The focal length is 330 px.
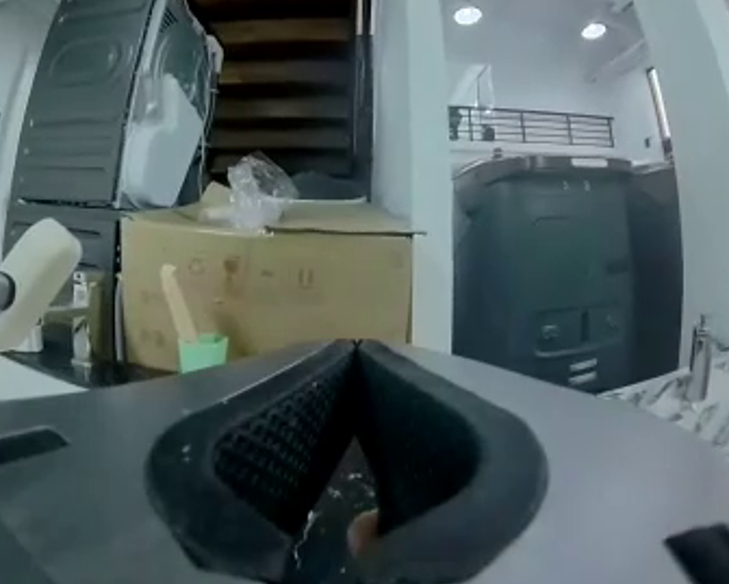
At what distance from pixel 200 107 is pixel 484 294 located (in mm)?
1255

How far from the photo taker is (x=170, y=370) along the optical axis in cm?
57.0

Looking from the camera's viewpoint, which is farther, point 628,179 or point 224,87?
point 224,87

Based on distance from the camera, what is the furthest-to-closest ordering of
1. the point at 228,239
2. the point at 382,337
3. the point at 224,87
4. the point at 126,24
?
the point at 224,87, the point at 126,24, the point at 382,337, the point at 228,239

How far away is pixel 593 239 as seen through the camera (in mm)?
862

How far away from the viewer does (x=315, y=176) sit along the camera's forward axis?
1441 millimetres

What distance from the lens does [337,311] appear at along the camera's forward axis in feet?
1.760

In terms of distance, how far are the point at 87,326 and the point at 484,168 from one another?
40.25 inches

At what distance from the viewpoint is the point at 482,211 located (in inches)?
36.13

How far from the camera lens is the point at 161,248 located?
0.508 metres

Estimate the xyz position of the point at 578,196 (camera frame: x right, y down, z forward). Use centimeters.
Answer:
(63.0, -24.2, 83.8)

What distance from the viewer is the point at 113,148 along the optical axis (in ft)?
2.411

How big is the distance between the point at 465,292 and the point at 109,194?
1.088 meters

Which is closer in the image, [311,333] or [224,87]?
[311,333]

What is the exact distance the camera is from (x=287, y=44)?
1525 millimetres

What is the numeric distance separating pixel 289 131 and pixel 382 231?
2105 mm

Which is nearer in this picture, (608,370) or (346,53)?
(608,370)

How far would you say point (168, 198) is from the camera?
94.6cm

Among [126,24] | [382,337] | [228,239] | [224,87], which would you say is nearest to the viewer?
[228,239]

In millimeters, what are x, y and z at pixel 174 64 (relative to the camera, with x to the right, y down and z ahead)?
(-683, -752, 852)

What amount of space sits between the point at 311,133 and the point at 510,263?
75.36 inches

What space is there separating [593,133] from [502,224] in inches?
166.04

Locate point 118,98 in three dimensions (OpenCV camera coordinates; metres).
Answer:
(-0.743, -0.517, 0.707)
